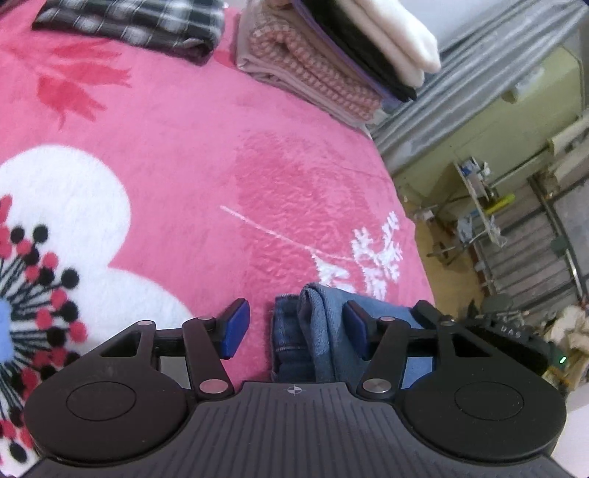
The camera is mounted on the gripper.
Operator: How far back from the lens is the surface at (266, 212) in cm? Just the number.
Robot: 20.1
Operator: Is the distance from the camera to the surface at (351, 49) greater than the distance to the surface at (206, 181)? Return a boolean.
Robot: True
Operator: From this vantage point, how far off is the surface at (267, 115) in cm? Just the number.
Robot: 26.6
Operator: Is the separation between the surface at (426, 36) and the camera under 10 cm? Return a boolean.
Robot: False
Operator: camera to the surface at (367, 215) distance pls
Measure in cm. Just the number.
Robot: 28.8
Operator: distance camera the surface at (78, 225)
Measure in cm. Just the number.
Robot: 11.3
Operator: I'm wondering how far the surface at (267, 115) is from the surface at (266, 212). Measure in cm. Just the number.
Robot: 12.9
